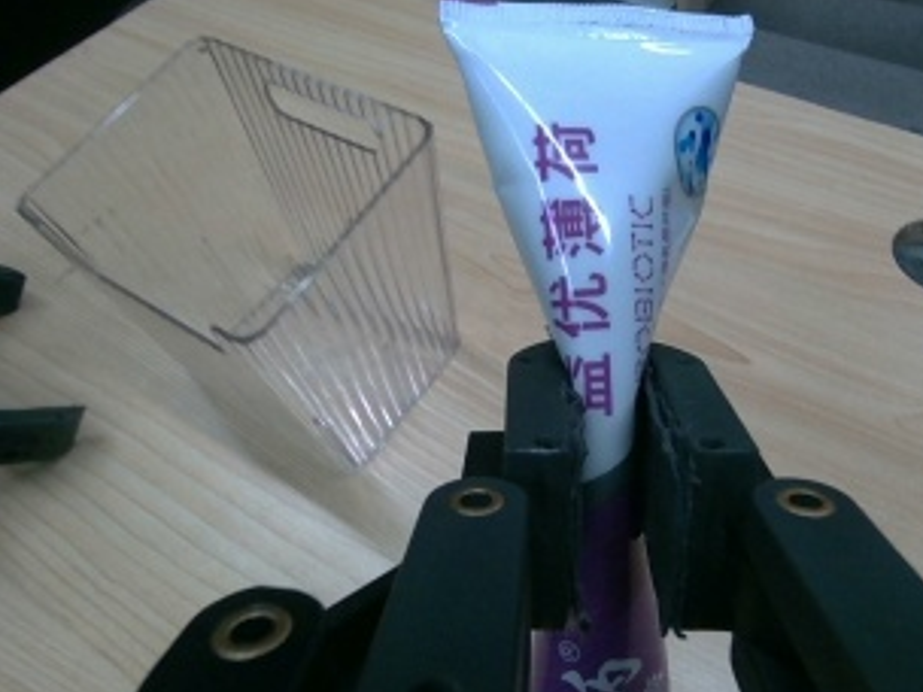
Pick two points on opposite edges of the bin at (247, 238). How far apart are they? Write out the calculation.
Real span: about 15.2 cm
Edge pixels: (141, 87), (439, 377)
Apparent span = sqrt((439 - 141)^2 + (377 - 87)^2) = 416 px
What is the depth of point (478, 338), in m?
0.30
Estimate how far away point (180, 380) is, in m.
0.30
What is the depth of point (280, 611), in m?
0.06
